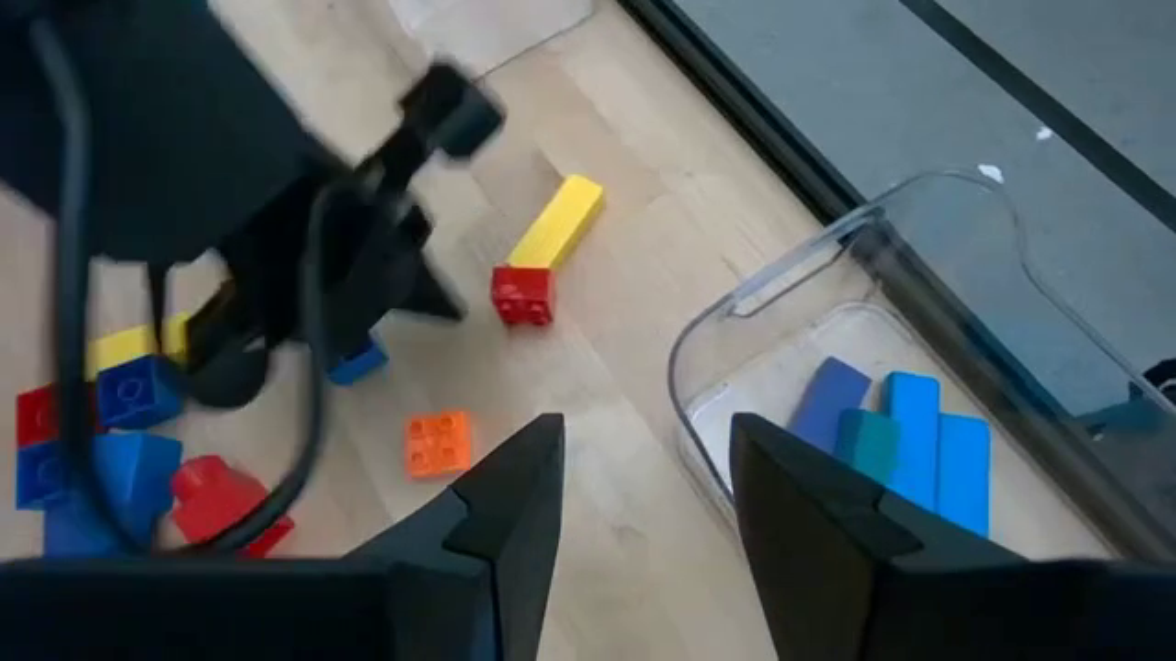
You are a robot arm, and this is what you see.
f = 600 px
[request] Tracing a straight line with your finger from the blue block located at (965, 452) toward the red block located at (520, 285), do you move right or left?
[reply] Left
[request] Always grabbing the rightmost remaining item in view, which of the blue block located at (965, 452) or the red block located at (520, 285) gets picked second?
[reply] The red block
